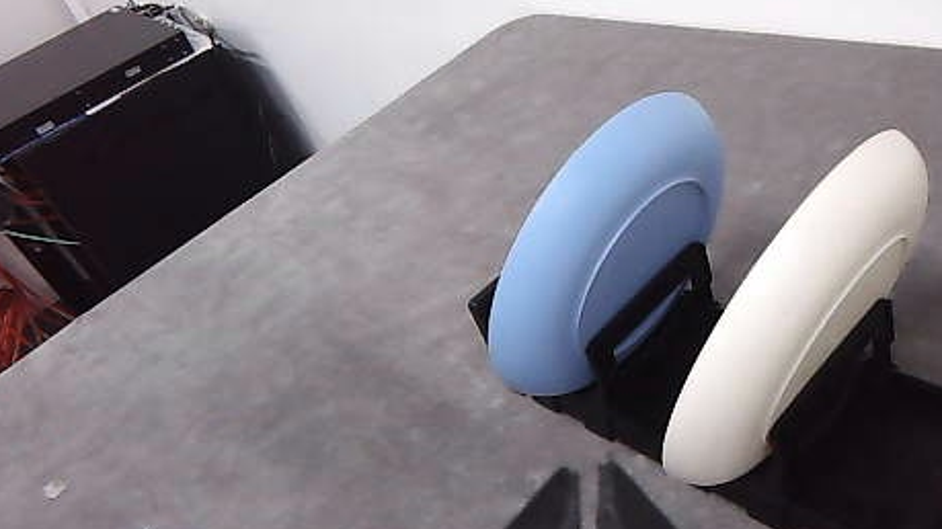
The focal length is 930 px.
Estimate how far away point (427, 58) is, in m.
1.330
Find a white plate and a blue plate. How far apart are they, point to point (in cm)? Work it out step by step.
White plate: pixel (836, 259), depth ≈ 38.1 cm
Blue plate: pixel (639, 191), depth ≈ 48.5 cm
Offset in the image plane ≈ 8.4 cm
Depth offset = 48.5 - 38.1 = 10.4 cm
Straight-line distance = √(offset in the image plane² + depth offset²) = √(8.4² + 10.4²) = 13.4 cm
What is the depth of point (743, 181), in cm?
73.7
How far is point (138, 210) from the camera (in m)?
1.695
